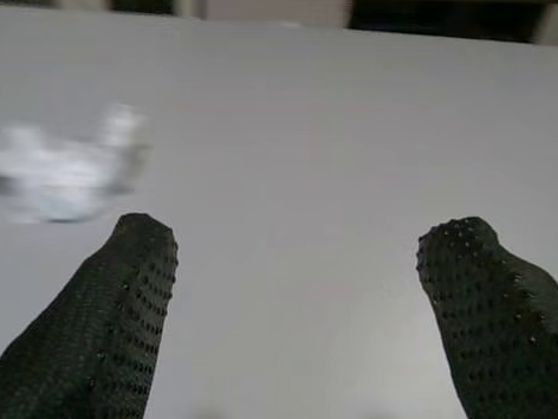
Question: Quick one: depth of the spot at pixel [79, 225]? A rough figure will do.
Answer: approx. 10 in

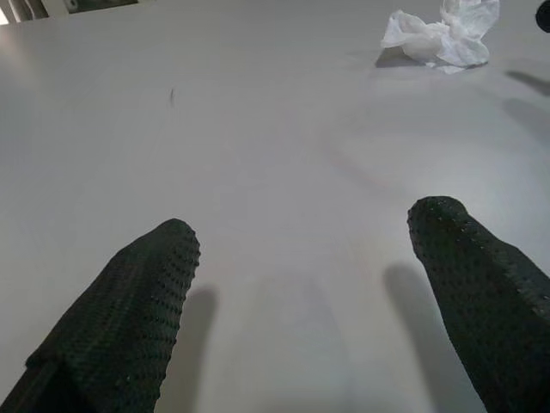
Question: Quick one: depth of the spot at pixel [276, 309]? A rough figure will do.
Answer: approx. 5 in

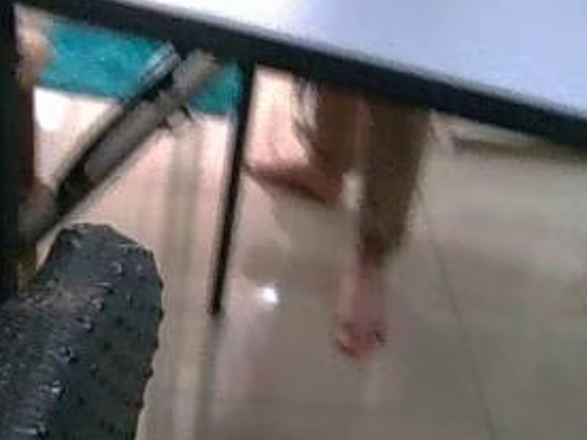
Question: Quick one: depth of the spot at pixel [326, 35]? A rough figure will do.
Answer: approx. 17 in

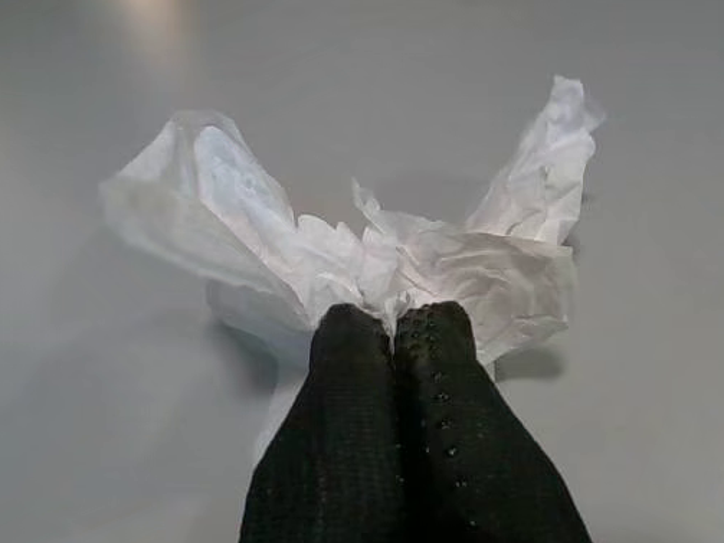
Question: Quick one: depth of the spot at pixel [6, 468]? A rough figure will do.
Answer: approx. 4 in

